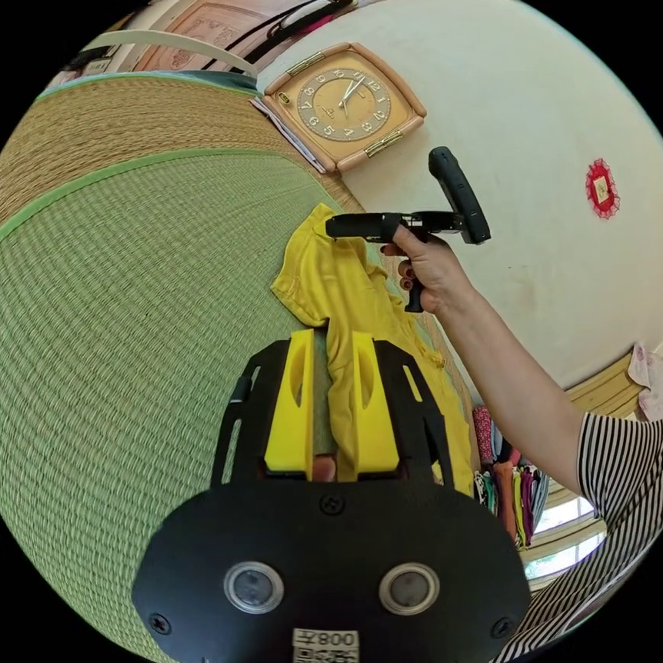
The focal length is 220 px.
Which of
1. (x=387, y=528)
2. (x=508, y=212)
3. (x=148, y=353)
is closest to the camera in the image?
(x=387, y=528)

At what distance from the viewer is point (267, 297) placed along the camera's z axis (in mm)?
230

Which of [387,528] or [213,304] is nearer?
[387,528]

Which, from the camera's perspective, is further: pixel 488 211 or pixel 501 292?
pixel 501 292

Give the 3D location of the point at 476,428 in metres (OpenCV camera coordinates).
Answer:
(0.999, 0.657, 1.200)

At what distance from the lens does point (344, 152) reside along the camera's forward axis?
0.60 meters

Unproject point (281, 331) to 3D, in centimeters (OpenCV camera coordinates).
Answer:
(-5.3, 0.0, 22.7)

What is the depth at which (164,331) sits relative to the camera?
0.13m

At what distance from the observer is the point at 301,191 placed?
0.42 meters

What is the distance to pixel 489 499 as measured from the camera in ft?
2.17

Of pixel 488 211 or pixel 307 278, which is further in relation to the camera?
pixel 488 211

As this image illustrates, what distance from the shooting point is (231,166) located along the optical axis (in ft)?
0.86

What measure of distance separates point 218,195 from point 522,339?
5.097ft

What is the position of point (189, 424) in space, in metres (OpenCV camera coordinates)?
(-0.097, 0.062, 0.120)

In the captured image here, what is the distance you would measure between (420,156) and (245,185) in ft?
2.40

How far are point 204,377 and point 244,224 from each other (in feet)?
0.64

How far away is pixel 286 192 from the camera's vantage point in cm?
36.7

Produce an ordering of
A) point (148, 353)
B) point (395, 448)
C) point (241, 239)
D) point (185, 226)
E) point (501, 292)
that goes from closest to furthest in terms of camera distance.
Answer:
1. point (395, 448)
2. point (148, 353)
3. point (185, 226)
4. point (241, 239)
5. point (501, 292)

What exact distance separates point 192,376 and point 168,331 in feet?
0.12

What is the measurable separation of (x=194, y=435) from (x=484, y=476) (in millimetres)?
1266

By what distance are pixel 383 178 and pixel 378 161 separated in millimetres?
71

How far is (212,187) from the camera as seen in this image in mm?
217

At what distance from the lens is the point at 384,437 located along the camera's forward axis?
2.67 inches
